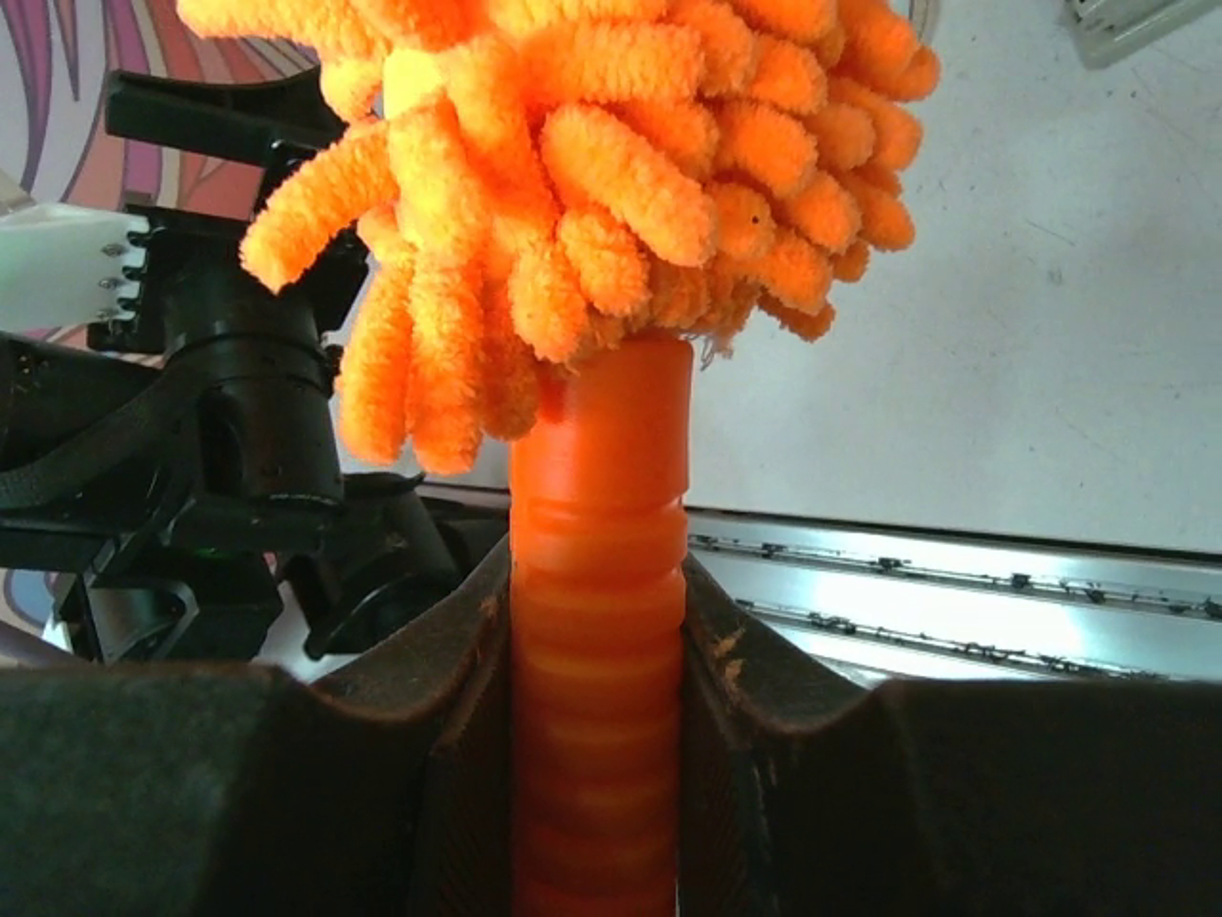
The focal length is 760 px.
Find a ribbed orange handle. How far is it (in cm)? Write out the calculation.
Pixel: (600, 469)
Opposite edges: (513, 624), (679, 629)
Span in the image = sqrt((679 - 513)**2 + (629 - 624)**2) = 166 px
Physical span ~ 2.2 cm
Distance = focal length * physical span / span in the image = 760 * 2.2 / 166 = 10.1 cm
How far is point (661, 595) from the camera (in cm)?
9.9
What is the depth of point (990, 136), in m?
0.311
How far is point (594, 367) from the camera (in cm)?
9.2
